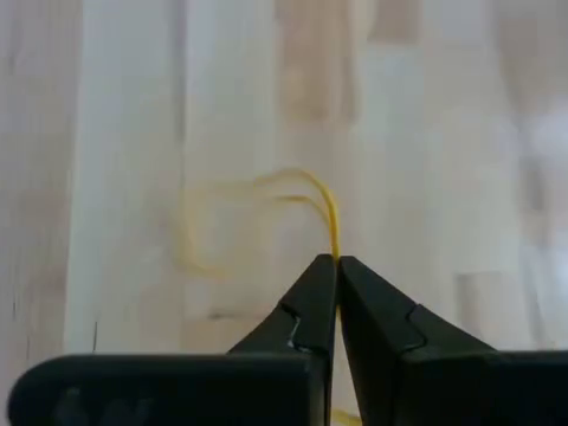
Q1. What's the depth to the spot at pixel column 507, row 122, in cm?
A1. Depth: 21.3 cm.

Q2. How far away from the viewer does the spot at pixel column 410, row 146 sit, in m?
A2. Looks like 0.198 m.

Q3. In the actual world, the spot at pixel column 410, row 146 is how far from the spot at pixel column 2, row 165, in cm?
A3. The distance is about 18.4 cm.

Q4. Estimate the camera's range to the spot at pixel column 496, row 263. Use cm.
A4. Roughly 19.4 cm from the viewpoint.

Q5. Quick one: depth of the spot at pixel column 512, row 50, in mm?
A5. Looks like 224 mm.

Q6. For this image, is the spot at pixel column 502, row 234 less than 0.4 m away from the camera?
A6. Yep

